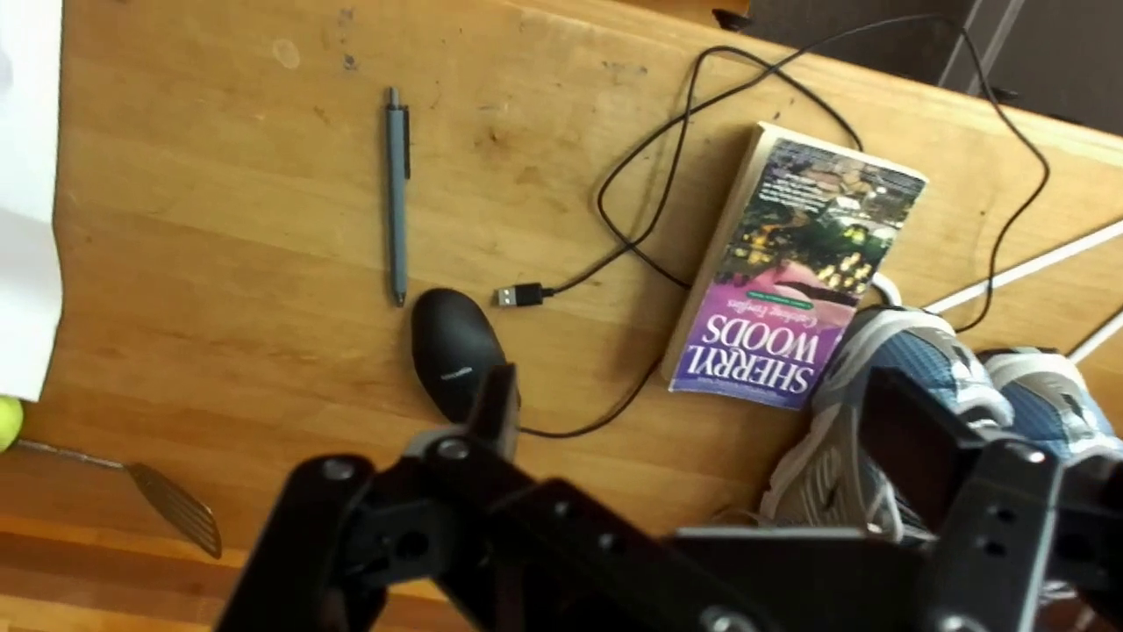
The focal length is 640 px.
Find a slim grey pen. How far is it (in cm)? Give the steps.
Pixel: (396, 111)
Edges: (397, 92), (397, 305)
Span in pixels = 305 − 92 = 213 px
Actual span ≈ 13.5 cm
Distance from the camera = focal length × actual span / span in pixels = 640 × 13.5 / 213 = 40.6 cm
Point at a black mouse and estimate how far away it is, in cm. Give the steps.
Pixel: (458, 352)
Edges: (416, 372), (492, 330)
Span in pixels = √((492 − 416)² + (372 − 330)²) = 87 px
Actual span ≈ 5.9 cm
Distance from the camera = focal length × actual span / span in pixels = 640 × 5.9 / 87 = 43.4 cm
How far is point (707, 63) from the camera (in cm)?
37.7
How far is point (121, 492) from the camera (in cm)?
50.6
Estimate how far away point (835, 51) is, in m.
1.071
